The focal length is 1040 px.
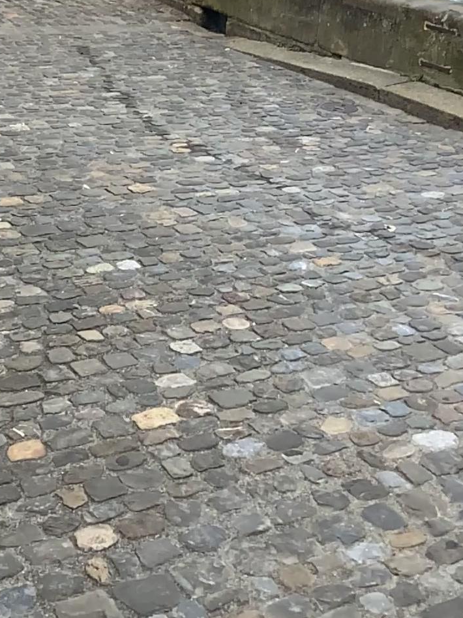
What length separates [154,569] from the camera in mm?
2295

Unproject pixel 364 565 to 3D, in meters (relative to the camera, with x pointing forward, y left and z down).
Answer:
(2.38, -0.29, 0.56)

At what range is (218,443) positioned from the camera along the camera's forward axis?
2.77m

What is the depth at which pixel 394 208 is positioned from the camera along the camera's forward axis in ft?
15.3

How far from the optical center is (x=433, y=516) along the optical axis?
2.58 meters

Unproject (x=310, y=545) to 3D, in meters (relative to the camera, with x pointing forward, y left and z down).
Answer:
(2.43, -0.18, 0.53)

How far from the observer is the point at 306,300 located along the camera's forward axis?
3.68 metres

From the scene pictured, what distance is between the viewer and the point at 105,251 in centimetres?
390

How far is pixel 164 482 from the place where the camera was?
259cm

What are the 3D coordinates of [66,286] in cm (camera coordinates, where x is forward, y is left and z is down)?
(359, 57, -8)

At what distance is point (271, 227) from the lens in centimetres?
430

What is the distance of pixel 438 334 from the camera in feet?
11.6
